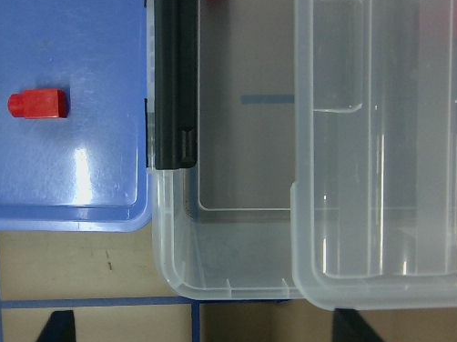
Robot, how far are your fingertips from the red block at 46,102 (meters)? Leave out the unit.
0.356
